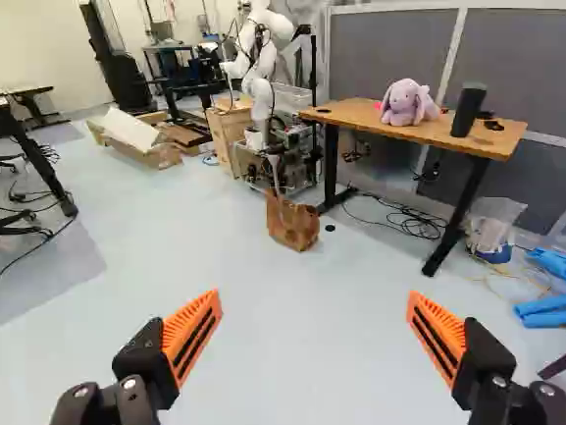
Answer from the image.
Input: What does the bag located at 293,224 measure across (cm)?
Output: About 36.3 centimetres across.
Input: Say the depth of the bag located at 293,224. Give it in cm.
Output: I'd estimate 140.3 centimetres.
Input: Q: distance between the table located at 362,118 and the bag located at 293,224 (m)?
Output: Straight line: 0.678 metres.
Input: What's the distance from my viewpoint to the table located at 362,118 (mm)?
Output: 1212 millimetres from the camera.
